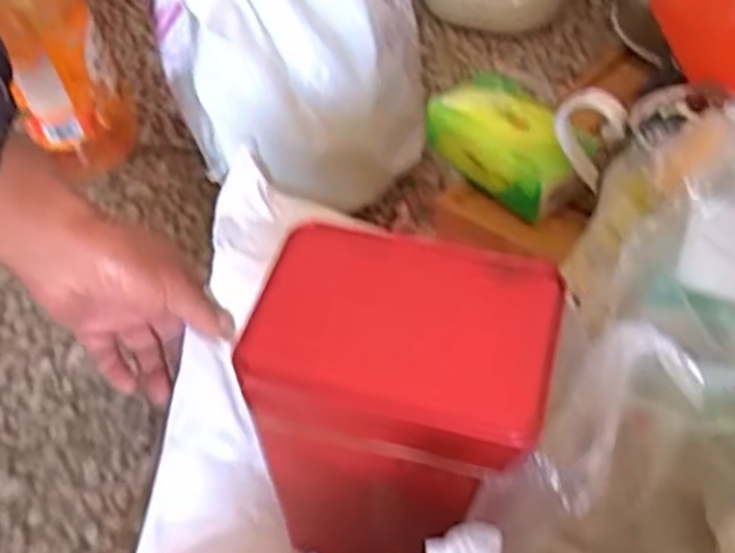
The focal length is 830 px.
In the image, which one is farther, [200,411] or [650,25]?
[650,25]

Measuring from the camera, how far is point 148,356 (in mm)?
560

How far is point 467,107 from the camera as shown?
583 millimetres

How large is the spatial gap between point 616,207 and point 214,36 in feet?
0.910

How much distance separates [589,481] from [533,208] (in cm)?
28.5

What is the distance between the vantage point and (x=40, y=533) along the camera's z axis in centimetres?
53.5

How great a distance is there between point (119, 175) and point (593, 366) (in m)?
0.547

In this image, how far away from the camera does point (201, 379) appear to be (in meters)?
0.520

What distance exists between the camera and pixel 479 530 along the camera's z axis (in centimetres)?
29.2

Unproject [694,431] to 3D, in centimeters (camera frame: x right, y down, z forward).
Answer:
(15.1, 7.2, 38.1)

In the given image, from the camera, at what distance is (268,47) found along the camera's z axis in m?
0.575

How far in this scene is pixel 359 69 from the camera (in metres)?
0.613

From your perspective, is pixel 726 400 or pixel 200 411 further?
pixel 200 411

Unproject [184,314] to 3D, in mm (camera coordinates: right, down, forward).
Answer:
(-112, 23, 517)

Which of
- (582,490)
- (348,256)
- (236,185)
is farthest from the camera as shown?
(236,185)

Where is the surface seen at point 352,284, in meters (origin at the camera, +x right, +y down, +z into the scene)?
(-0.006, 0.003, 0.359)

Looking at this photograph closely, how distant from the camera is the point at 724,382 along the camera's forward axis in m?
0.364

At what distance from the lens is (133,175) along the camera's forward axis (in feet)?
2.498

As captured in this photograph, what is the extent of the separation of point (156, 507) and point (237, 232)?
18.9 cm

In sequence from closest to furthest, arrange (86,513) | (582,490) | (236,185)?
(582,490) < (86,513) < (236,185)

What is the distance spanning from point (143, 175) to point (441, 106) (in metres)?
0.312

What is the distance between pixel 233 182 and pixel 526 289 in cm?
29.4

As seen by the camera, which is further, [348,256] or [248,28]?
[248,28]
